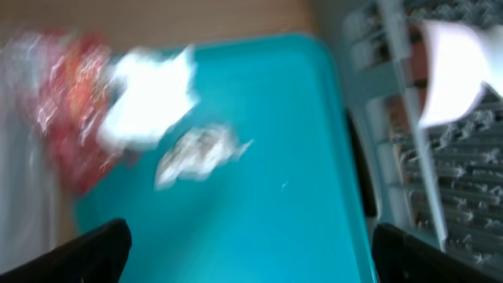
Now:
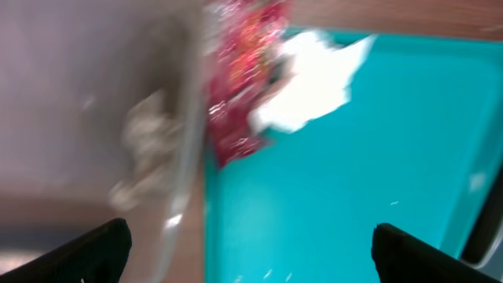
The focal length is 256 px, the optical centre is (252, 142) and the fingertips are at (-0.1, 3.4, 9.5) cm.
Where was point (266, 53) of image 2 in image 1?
[100, 80]
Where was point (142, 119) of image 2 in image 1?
out of view
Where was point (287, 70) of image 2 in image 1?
[125, 89]
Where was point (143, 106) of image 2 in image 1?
out of view
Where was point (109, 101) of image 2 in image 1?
out of view
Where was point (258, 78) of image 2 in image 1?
[100, 102]
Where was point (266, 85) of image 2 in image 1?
[109, 106]
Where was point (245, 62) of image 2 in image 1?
[82, 92]
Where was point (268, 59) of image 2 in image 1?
[104, 84]
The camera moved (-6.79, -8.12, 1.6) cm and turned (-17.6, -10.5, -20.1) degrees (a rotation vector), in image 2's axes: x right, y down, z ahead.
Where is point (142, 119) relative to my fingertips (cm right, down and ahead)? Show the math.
Match in image 1: out of view, so can't triangulate
Depth by eye ≈ 19.6 cm
Right of the camera = (x - centre x) × depth / focal length = (142 - 252) × 19.6 / 256 = -8.4 cm
Down from the camera = (y - centre y) × depth / focal length = (119 - 142) × 19.6 / 256 = -1.8 cm
Offset = (right, down, depth) - fingertips = (-8.4, -1.8, 19.6) - (-0.1, 3.4, 9.5) = (-8.3, -5.2, 10.1) cm
Between the fingers? no
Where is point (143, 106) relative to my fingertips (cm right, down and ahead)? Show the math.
Match in image 1: out of view, so can't triangulate
Depth by eye ≈ 19.9 cm
Right of the camera = (x - centre x) × depth / focal length = (143 - 252) × 19.9 / 256 = -8.5 cm
Down from the camera = (y - centre y) × depth / focal length = (106 - 142) × 19.9 / 256 = -2.8 cm
Offset = (right, down, depth) - fingertips = (-8.5, -2.8, 19.9) - (-0.1, 3.4, 9.5) = (-8.4, -6.2, 10.4) cm
Between the fingers? no
